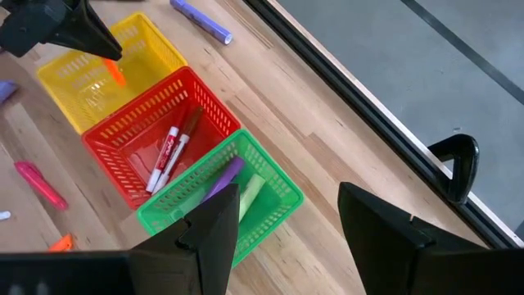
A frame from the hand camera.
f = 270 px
On a mirror-reversed display of this view, which side of the orange marker located at <110, 62> would the purple marker located at <197, 16> show up on, left or right? left
Plotting raw top-origin pixel (x, y) centers on a standard y-up chart, which point sits nearer the chart's bottom, the purple marker located at <197, 16> or the orange marker located at <110, 62>? the purple marker
If the photo is flipped horizontally, on which side of the purple marker located at <197, 16> would the orange marker located at <110, 62> appear: right or left? right
